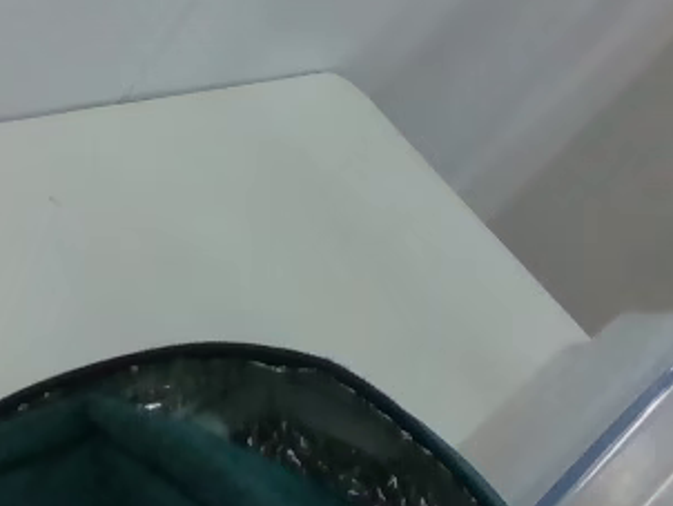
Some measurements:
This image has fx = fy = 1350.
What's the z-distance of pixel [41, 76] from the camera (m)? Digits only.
0.585
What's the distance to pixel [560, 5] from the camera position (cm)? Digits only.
111.8
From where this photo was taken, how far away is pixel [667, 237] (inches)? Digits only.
68.7
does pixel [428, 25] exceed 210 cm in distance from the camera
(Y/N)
N
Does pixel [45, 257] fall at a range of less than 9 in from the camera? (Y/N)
N
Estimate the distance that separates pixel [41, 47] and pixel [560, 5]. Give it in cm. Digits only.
63.9
